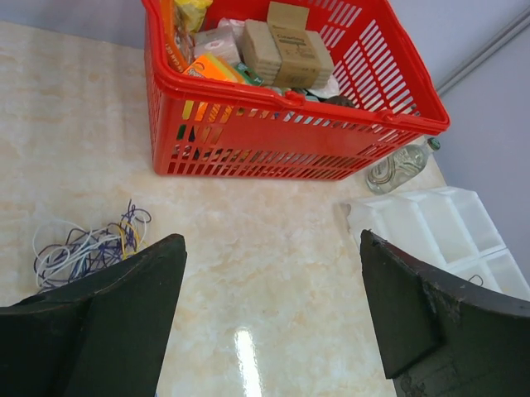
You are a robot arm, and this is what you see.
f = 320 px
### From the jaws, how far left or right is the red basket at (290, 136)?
Right: 2.6 centimeters

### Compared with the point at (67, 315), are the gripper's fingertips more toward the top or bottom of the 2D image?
Top

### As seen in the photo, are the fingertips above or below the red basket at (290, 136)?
Below

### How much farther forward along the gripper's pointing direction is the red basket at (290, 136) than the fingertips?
27.9 centimeters

